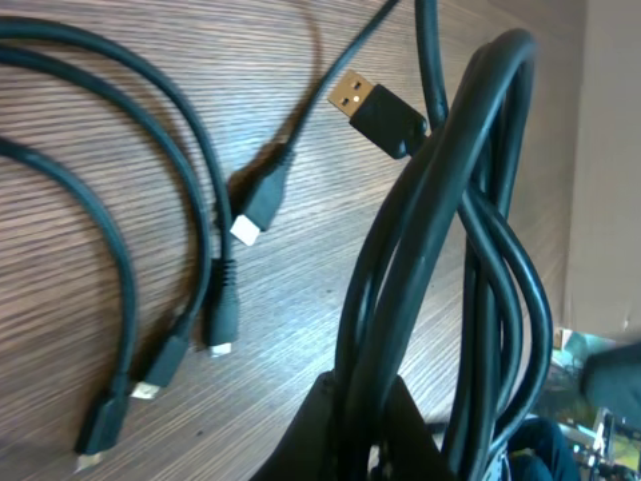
- Let me know the depth of point column 425, row 259.
- 3.0 inches
- how much behind point column 71, row 27 is point column 568, row 303
- 27.1 inches
- Less than 6 inches between the lens and point column 226, row 75? Return a boolean.
- false
- At what distance from the camera does point column 573, row 23 appear?
- 24.0 inches
- Need the farther of point column 180, row 95 and point column 426, row 337 from the camera.
- point column 426, row 337
- Length of the straight line joining point column 226, row 75 and point column 426, row 337?
- 10.7 inches
- Could you tell me how far apart point column 573, row 23 and point column 71, row 27 really are?
- 27.6 inches
